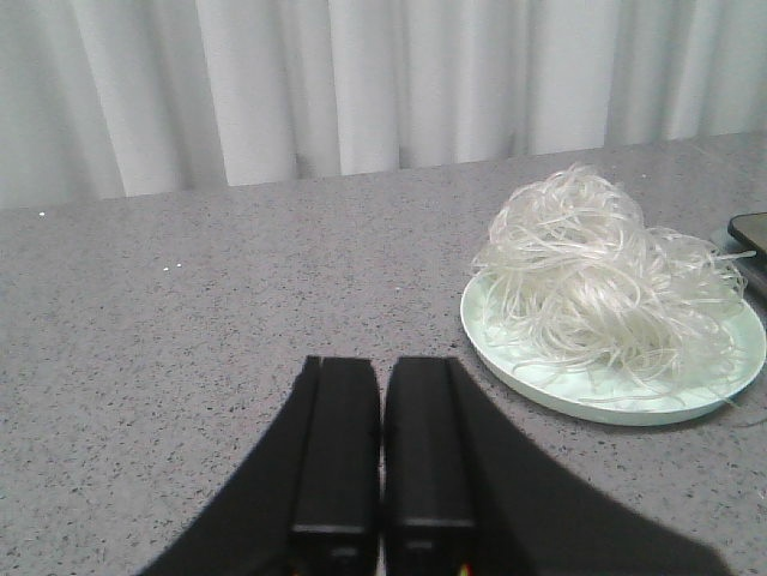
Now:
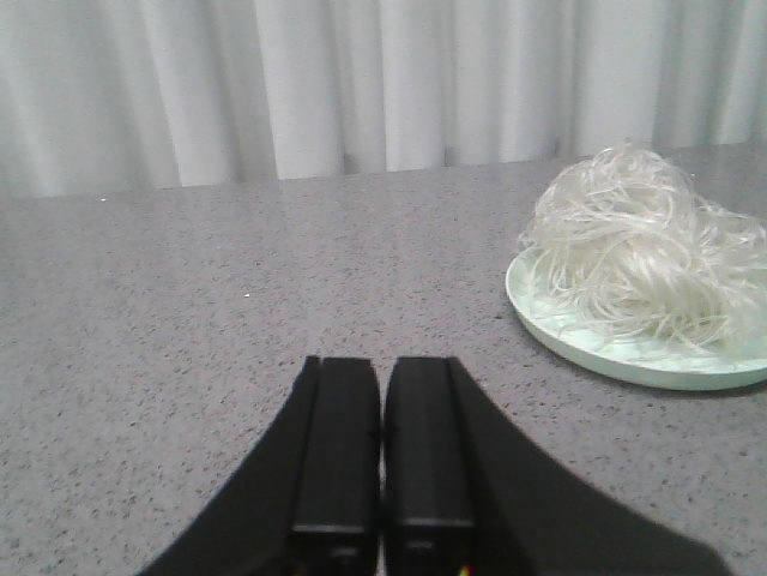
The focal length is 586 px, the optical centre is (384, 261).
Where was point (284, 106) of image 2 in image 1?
[231, 110]
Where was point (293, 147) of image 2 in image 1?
[242, 152]
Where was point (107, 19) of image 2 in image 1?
[35, 22]
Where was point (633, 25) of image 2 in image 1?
[585, 23]
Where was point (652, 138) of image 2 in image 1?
[605, 135]
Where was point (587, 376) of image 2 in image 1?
[541, 411]
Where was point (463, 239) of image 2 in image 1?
[418, 254]
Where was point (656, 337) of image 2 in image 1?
[607, 368]
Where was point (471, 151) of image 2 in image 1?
[426, 151]
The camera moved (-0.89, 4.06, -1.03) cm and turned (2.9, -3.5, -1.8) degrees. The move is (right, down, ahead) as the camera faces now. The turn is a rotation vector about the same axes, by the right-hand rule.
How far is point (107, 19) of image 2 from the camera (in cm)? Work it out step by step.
Match in image 1: (35, 22)
Lens distortion: small
With the camera's turn undone = (35, 22) rotated by (-2.9, 3.5, 1.8) degrees = (95, 53)
Parallax in y = 53 − 19 = 34 px
Pixels from centre = 53 − 261 = -208 px
Depth = (focal length × move down − pixels from centre × move ahead) ÷ parallax = (586 × 4.06 − (-208) × (-1.03)) ÷ 34 = (2379.16 − 214.24) ÷ 34 = 2164.92 ÷ 34 = 63.7 cm
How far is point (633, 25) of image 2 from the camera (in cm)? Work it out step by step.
Match in image 1: (585, 23)
Lens distortion: small
With the camera's turn undone = (585, 23) rotated by (-2.9, 3.5, 1.8) degrees = (629, 59)
Parallax in y = 59 − 25 = 34 px
Pixels from centre = 59 − 261 = -202 px
Depth = (focal length × move down − pixels from centre × move ahead) ÷ parallax = (586 × 4.06 − (-202) × (-1.03)) ÷ 34 = (2379.16 − 208.06) ÷ 34 = 2171.1 ÷ 34 = 63.9 cm
